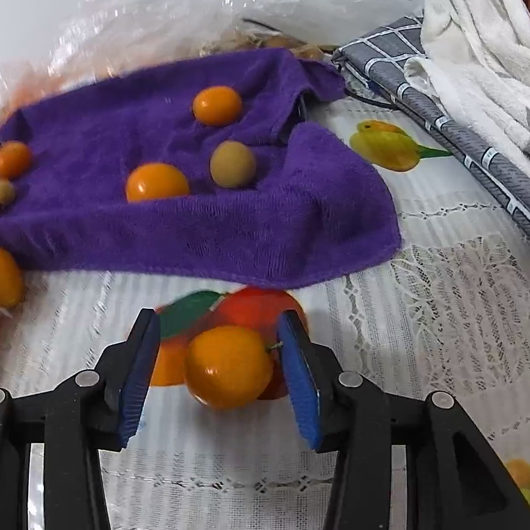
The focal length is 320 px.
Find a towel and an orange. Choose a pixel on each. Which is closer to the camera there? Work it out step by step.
Towel: at (316, 216), depth ≈ 12.9 cm
Orange: at (218, 106), depth ≈ 22.1 cm
Depths: 12.9 < 22.1
Closer to the camera: towel
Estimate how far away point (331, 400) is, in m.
0.069
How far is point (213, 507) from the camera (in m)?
0.086
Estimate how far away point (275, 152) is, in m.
0.194
